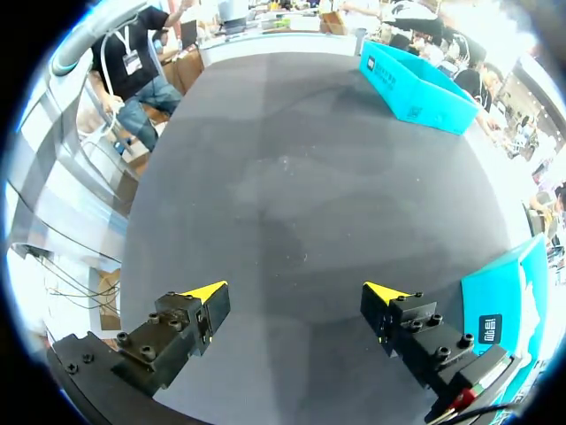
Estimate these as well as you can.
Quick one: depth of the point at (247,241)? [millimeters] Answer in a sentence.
From where the picture was taken, the point at (247,241) is about 264 mm away.
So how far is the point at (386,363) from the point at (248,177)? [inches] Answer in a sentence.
A straight line from the point at (386,363) to the point at (248,177) would be 14.9 in long.
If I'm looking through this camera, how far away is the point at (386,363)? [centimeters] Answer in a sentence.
The point at (386,363) lies at roughly 18.7 cm from the camera.
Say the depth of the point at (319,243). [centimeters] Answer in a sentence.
In this image, the depth of the point at (319,243) is roughly 26.3 cm.
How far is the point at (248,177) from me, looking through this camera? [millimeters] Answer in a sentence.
From the viewpoint of this photo, the point at (248,177) is 308 mm away.
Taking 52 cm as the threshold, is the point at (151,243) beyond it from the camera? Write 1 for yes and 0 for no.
0
